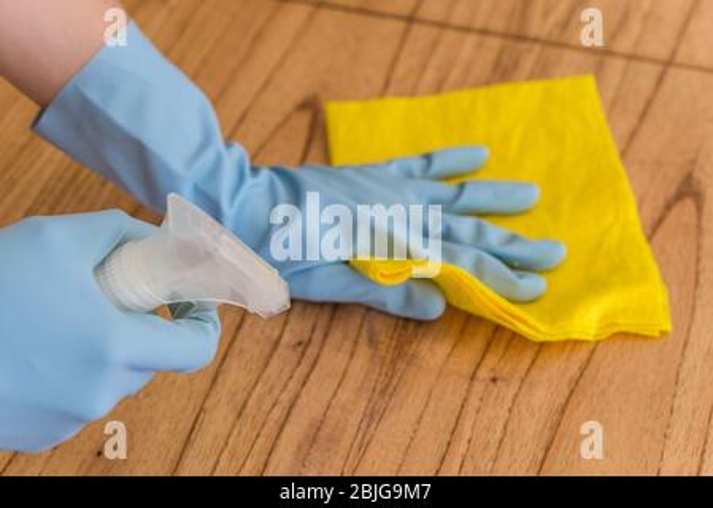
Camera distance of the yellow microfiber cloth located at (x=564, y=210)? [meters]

~0.857 meters.

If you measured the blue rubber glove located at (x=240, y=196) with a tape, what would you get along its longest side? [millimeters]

~293 millimeters.

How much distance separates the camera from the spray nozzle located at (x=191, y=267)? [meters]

~0.647 meters.

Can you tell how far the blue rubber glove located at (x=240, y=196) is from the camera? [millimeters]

~839 millimeters.

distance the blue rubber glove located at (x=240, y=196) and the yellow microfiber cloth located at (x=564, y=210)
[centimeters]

~18.6 centimeters.

